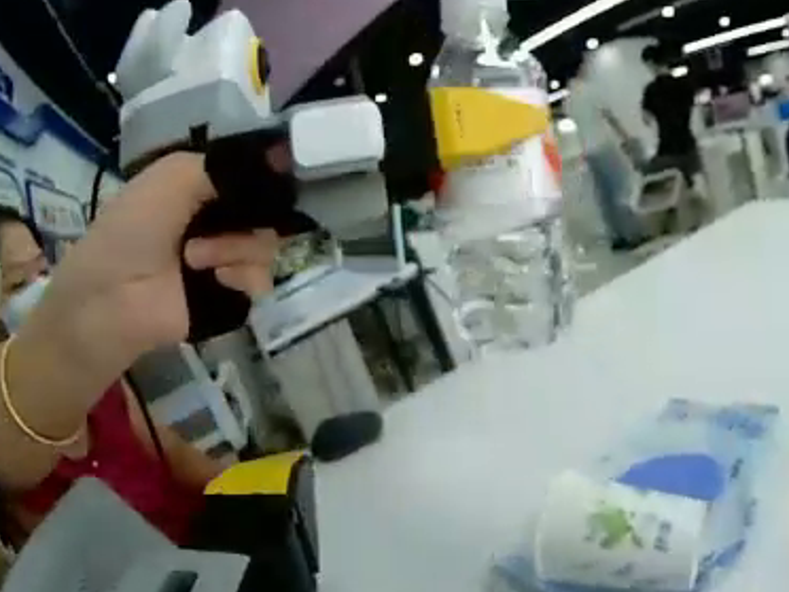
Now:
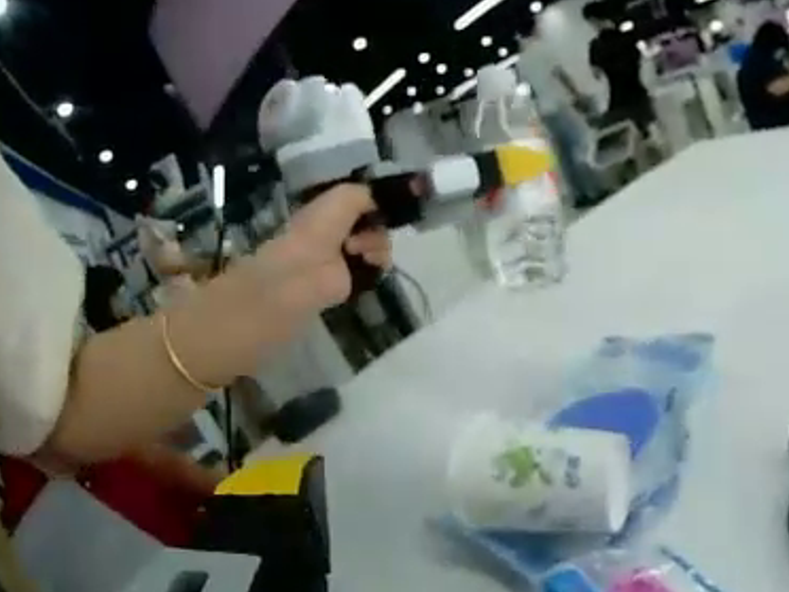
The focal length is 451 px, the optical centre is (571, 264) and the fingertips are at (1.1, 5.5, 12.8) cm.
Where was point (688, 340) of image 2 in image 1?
[754, 410]
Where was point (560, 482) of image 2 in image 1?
[650, 545]
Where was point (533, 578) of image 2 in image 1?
out of view
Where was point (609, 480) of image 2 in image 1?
[693, 545]
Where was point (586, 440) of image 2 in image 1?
[673, 505]
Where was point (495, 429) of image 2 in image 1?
[584, 488]
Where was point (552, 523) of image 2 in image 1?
[636, 582]
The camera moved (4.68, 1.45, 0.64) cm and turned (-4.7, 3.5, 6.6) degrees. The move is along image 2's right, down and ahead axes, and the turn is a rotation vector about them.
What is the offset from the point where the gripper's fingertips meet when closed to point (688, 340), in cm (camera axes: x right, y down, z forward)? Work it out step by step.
Same point in image 1: (754, 410)
Lens distortion: too large to triangulate
Depth ≈ 32.4 cm
Right of the camera ≈ 8.7 cm
Down from the camera ≈ 5.6 cm
Offset = (right, down, depth) − fingertips = (8.7, 5.6, 32.4) − (1.1, 5.5, 12.8) = (7.6, 0.1, 19.6) cm
Between the fingers? no
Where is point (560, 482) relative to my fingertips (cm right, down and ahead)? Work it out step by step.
Same point in image 1: (650, 545)
Lens distortion: too large to triangulate
Depth ≈ 19.1 cm
Right of the camera ≈ -0.5 cm
Down from the camera ≈ 10.0 cm
Offset = (right, down, depth) − fingertips = (-0.5, 10.0, 19.1) − (1.1, 5.5, 12.8) = (-1.6, 4.5, 6.3) cm
Between the fingers? no
